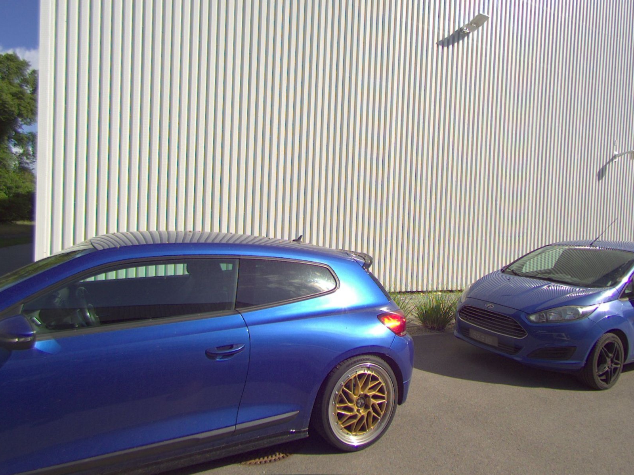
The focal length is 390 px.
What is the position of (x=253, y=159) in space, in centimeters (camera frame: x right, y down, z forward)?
(-115, -136, 705)

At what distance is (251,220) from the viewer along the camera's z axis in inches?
282

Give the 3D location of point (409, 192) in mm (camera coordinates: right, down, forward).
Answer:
(2034, -945, 8669)

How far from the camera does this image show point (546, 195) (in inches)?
423

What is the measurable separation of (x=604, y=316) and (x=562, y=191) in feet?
27.5

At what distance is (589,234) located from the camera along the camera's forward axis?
38.2ft

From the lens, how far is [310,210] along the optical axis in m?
7.65

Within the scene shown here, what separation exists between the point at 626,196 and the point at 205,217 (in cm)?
1298

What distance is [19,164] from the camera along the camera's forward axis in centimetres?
5219

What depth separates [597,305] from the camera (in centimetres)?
407

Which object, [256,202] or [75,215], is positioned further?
[256,202]

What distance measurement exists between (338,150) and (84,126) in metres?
4.49

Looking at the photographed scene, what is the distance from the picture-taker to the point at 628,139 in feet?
40.6

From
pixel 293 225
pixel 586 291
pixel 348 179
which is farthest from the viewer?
pixel 348 179

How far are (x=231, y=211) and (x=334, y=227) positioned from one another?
2.11 m

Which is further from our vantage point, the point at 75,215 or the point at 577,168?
the point at 577,168

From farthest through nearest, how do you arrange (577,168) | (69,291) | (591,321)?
(577,168) → (591,321) → (69,291)

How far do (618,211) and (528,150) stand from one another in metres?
4.50

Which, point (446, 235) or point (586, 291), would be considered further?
point (446, 235)

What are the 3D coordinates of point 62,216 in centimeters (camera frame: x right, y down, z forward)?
(-386, -31, 582)

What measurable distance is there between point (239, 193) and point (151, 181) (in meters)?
1.48

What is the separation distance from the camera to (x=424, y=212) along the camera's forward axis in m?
8.87

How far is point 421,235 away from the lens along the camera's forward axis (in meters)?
8.87
